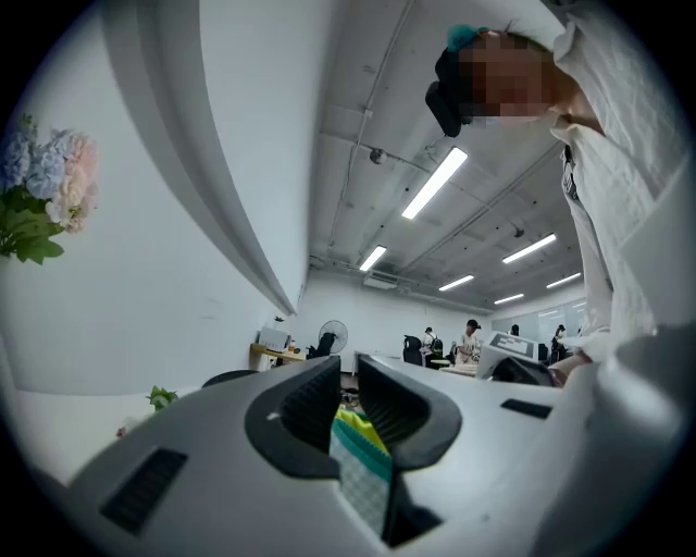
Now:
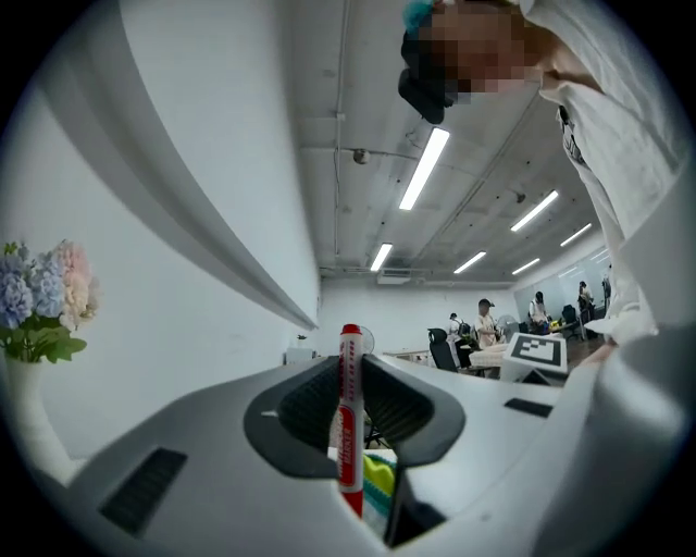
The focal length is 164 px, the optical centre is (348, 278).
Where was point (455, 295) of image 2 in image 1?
[435, 311]
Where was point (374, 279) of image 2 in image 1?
[361, 278]
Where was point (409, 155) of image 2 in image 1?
[424, 166]
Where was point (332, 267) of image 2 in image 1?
[322, 257]
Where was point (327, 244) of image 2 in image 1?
[323, 234]
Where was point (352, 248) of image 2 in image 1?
[347, 244]
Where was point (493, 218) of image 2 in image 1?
[488, 246]
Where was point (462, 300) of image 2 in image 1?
[441, 318]
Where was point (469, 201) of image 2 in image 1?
[469, 225]
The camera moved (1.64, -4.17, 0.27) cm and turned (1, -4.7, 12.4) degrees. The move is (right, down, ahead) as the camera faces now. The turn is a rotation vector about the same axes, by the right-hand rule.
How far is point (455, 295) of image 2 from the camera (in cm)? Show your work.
Match in image 1: (435, 311)
Lens distortion: too large to triangulate
Depth by eye ≈ 507.3 cm
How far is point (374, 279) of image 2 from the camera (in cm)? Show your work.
Match in image 1: (361, 278)
Lens distortion: small
With the camera's turn undone = (361, 278) rotated by (-1, 4.7, -12.4) degrees = (375, 277)
Shift in y = 277 - 279 = -2 px, too small to triangulate
Depth by eye ≈ 517.1 cm
